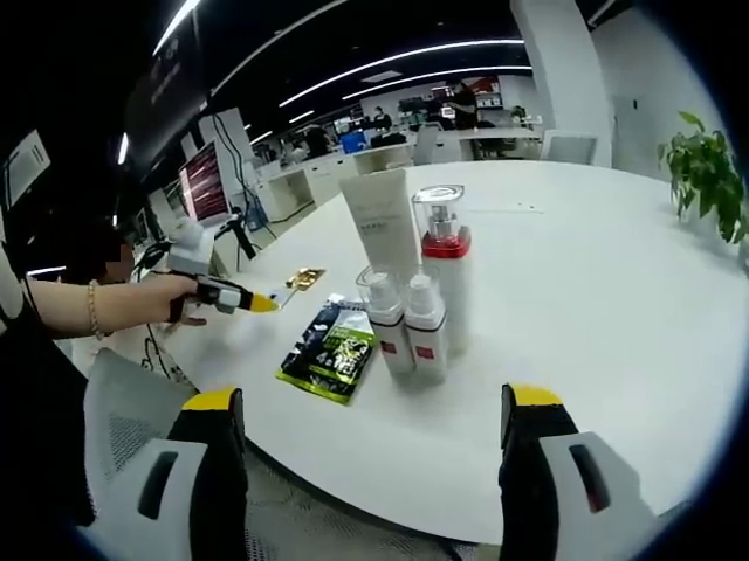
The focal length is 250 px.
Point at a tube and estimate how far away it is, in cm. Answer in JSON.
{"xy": [382, 220], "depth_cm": 20.5}
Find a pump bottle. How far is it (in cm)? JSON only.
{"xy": [445, 275], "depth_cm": 19.4}
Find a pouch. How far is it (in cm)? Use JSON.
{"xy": [331, 348], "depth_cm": 29.9}
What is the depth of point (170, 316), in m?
0.266
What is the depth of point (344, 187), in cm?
20.3
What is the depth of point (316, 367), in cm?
28.0
